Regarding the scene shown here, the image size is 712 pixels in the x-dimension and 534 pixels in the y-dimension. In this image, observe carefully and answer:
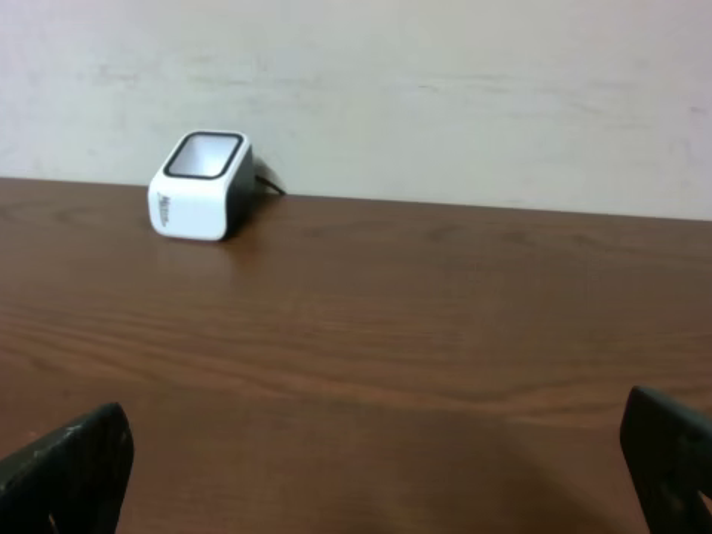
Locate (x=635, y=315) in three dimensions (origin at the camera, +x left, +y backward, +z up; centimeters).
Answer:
(-23.7, -40.0, -4.1)

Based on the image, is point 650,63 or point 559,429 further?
point 650,63

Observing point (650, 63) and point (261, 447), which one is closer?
point (261, 447)

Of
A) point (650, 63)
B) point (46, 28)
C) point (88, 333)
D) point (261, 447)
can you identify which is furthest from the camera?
point (46, 28)

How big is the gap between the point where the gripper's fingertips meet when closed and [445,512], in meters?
0.19

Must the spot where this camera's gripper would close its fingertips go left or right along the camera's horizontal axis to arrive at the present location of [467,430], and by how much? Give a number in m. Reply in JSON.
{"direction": "right", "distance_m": 0.068}

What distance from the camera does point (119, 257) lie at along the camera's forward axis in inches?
19.07

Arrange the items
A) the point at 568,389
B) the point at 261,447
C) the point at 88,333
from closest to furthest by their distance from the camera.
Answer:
the point at 261,447, the point at 568,389, the point at 88,333

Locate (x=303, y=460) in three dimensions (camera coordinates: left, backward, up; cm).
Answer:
(3.1, -28.2, -11.3)

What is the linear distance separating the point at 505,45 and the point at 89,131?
519 millimetres

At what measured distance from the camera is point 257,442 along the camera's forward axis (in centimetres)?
29.2

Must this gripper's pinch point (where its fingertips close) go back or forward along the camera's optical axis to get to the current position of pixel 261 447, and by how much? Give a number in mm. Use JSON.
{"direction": "forward", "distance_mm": 194}

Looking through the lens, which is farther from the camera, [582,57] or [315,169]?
[315,169]

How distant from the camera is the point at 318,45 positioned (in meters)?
0.53

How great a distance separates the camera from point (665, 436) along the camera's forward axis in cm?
7.9

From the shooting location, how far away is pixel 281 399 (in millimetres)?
322

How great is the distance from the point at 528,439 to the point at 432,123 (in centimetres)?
37.4

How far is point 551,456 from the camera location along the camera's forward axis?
0.926ft

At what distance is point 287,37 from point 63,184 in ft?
1.21

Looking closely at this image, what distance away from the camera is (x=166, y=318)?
1.312ft

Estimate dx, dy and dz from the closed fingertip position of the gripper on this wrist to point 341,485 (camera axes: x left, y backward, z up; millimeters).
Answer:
(10, -172, -87)

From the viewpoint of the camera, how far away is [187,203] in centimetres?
49.1

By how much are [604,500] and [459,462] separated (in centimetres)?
7.9

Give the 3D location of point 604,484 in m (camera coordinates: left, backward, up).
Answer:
(-0.140, -0.266, -0.122)

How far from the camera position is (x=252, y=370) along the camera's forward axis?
1.134 feet

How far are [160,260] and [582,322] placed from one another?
39.3 cm

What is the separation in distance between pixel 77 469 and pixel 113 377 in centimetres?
29.8
